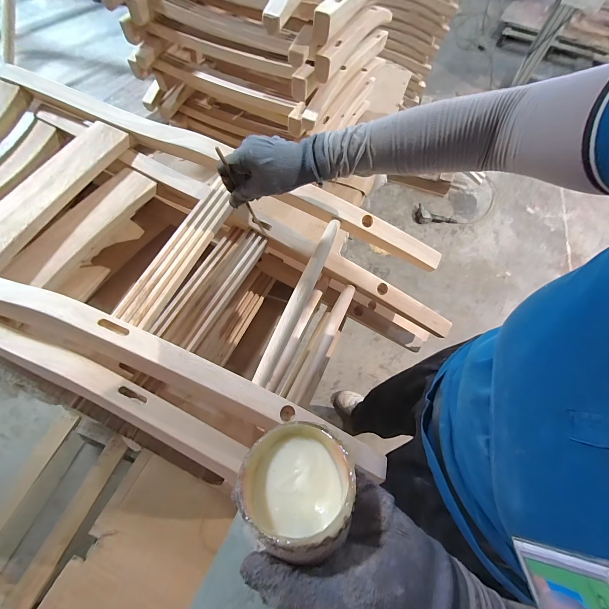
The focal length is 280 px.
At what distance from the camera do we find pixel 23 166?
546 mm

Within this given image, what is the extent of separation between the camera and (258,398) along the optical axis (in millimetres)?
343

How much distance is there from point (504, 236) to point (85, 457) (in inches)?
100.34

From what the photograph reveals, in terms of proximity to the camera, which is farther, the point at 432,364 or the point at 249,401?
the point at 432,364

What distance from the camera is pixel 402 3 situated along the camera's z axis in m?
1.35

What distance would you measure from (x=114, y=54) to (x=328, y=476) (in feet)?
4.83

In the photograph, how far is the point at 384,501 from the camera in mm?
218

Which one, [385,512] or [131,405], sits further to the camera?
[131,405]

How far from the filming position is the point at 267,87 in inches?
25.29

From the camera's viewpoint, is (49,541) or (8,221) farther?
(49,541)

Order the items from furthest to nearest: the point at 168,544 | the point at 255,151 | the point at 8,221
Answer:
1. the point at 168,544
2. the point at 8,221
3. the point at 255,151

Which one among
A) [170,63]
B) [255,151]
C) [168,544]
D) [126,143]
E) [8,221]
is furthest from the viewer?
[168,544]

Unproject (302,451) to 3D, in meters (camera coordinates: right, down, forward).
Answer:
(-0.002, 0.119, 0.228)

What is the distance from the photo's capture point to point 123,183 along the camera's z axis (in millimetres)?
535

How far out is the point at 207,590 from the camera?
0.18 m

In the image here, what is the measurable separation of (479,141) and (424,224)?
5.323ft

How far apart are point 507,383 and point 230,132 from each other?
86.8 centimetres

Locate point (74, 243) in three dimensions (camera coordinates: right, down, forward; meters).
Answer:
(-0.397, -0.106, 0.483)

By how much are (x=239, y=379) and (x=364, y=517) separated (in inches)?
7.76

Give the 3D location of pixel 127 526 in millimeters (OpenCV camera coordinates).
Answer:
(-600, 753, 953)

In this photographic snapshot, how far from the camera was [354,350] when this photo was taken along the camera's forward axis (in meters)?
1.35

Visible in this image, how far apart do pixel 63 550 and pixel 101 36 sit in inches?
73.52

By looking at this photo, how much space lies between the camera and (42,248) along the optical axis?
456 millimetres
